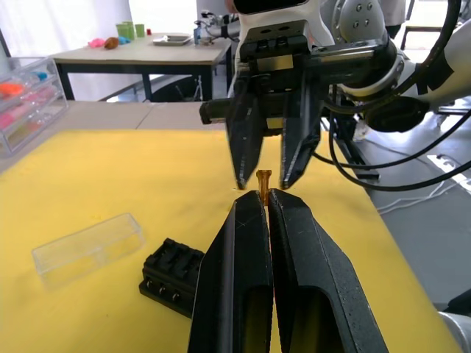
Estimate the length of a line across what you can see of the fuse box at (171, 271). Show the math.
True size ≈ 4.8 cm
Edge pixels: (164, 305), (178, 243)
Apparent size = √((178 − 164)² + (305 − 243)²) = 64 px
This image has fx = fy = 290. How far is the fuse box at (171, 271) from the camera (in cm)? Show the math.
Distance from the camera = focal length × true size ÷ apparent size = 290 × 4.8 ÷ 64 = 21.8 cm
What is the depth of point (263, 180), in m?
0.105
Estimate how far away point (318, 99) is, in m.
0.148
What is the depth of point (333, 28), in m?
0.247
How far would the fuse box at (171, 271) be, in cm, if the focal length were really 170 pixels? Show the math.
Distance from the camera = focal length × true size ÷ apparent size = 170 × 4.8 ÷ 64 = 12.8 cm
